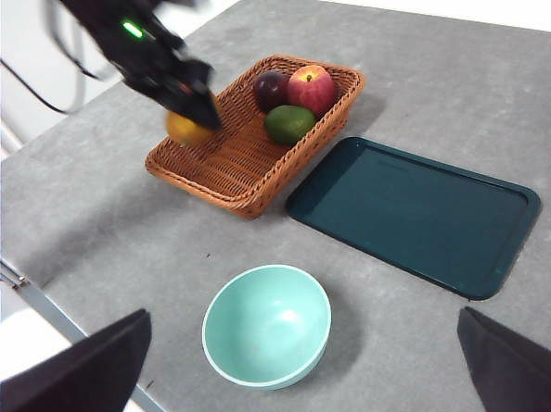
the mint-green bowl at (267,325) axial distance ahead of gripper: 10.3 inches.
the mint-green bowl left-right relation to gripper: Left.
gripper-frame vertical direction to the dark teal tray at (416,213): Down.
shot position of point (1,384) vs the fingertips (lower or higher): Lower.
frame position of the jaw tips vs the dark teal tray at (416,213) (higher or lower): Lower.
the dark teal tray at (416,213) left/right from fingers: Right by 5.2 inches.
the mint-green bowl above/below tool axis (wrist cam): Down by 7.3 inches.
